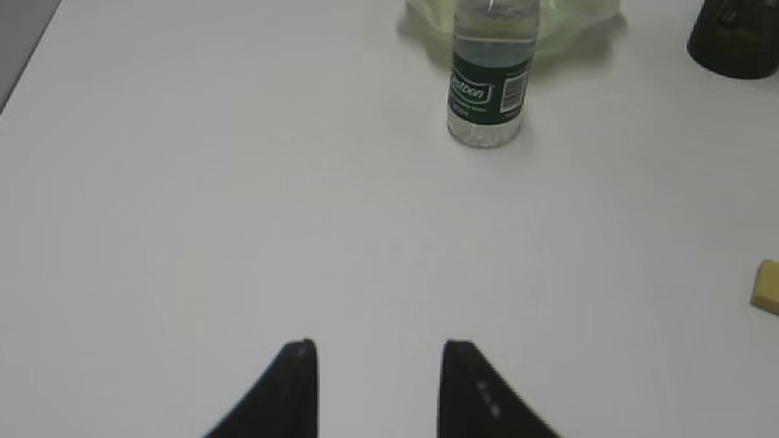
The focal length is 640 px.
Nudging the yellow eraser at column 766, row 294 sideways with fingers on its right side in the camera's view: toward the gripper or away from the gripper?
toward the gripper
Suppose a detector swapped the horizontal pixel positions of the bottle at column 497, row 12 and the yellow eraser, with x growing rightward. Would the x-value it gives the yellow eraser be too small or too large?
too small
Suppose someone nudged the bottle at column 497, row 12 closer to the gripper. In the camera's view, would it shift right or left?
left
